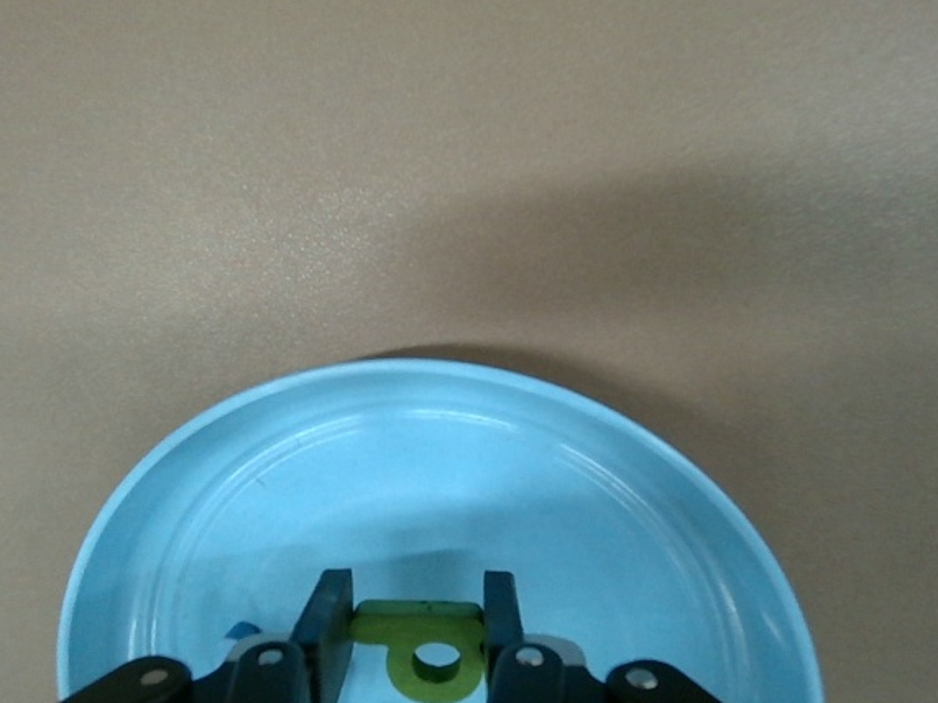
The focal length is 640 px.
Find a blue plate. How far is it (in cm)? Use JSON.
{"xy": [414, 473], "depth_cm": 17.4}
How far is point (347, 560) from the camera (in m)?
0.183
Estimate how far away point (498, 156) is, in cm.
15.9
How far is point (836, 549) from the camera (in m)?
0.171
